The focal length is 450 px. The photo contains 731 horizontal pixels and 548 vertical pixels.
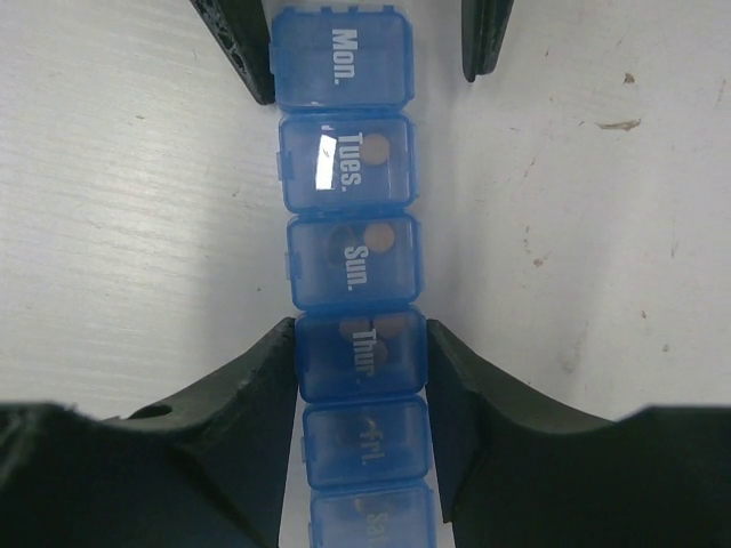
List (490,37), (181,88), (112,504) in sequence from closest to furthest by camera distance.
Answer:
(112,504), (490,37), (181,88)

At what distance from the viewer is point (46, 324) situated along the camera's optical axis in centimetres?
14.4

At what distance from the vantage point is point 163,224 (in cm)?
14.5

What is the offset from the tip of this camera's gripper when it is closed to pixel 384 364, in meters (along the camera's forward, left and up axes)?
(-0.018, -0.007, -0.008)

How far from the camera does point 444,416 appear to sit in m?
0.11

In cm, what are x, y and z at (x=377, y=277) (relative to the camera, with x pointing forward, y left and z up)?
(13.1, -0.3, 0.0)

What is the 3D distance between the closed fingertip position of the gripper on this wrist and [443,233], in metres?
0.04

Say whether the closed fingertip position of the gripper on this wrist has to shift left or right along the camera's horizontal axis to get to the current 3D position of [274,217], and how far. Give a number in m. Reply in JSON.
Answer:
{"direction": "left", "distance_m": 0.029}

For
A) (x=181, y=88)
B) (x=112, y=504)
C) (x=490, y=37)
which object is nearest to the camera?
(x=112, y=504)

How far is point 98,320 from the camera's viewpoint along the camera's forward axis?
0.15 m

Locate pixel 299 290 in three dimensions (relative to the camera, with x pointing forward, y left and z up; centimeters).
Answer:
(12.9, 2.0, -0.4)

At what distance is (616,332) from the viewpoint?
165mm

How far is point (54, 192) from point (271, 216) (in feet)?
0.23

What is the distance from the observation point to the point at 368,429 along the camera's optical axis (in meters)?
0.13

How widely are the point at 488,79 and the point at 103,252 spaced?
0.14 metres

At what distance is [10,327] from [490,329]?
0.16 metres

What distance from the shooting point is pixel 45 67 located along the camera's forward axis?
0.449ft

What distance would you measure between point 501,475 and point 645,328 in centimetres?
13.1

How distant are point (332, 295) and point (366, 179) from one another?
0.04 m

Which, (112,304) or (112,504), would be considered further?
(112,304)

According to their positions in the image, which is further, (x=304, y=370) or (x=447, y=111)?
(x=447, y=111)

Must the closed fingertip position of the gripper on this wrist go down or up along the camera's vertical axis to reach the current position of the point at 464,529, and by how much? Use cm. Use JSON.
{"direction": "down", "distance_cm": 3.5}

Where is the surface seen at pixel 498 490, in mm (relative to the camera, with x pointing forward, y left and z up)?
(69, -21, -33)

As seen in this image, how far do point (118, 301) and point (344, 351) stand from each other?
0.08m

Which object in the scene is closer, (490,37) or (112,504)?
(112,504)

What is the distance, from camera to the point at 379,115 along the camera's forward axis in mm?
128

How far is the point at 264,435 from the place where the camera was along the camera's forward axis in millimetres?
95
